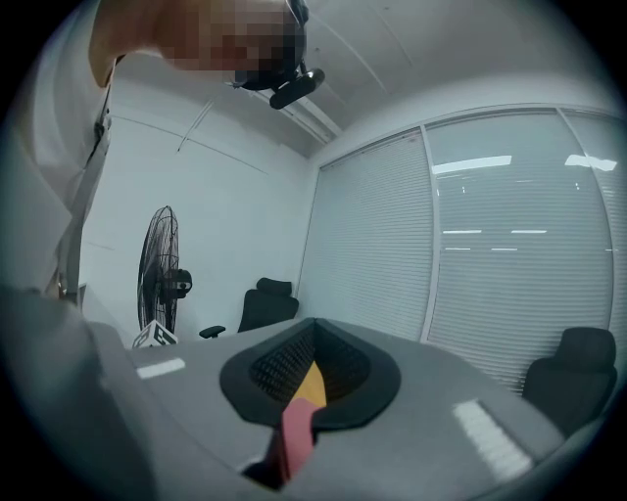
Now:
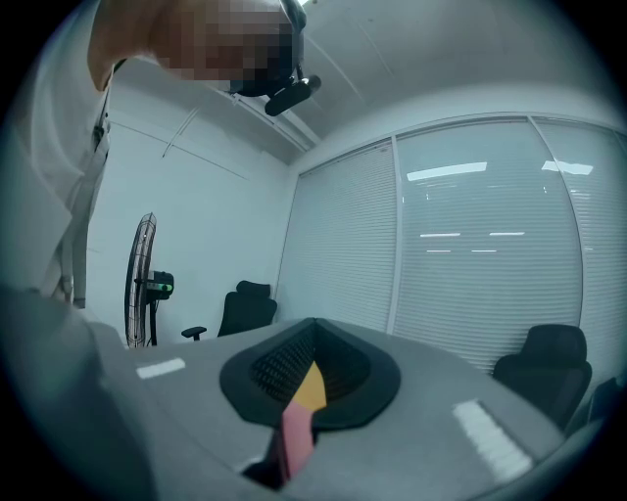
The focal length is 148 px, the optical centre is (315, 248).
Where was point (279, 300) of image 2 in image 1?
[301, 299]
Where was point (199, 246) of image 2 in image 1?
[217, 242]
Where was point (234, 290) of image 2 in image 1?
[254, 287]
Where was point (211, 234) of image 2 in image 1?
[229, 230]
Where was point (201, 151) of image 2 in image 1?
[217, 145]
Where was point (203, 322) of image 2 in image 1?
[222, 321]
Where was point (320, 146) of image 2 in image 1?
[342, 137]
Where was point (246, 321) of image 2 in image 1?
[266, 320]
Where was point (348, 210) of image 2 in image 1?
[377, 204]
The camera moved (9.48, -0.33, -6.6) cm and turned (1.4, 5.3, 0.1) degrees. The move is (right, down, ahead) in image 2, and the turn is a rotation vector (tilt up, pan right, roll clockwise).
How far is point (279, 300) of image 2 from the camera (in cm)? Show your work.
Same point in image 1: (301, 299)
Lens distortion: small
Without the rotation = (301, 299) rotated by (-1.4, -5.3, -0.1) degrees = (287, 304)
Parallax in x = 287 - 279 = 8 px, too small to triangulate
Estimated depth ≈ 139.5 cm
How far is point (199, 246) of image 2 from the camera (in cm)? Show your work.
Same point in image 1: (217, 242)
Lens distortion: too large to triangulate
Estimated depth ≈ 118.0 cm
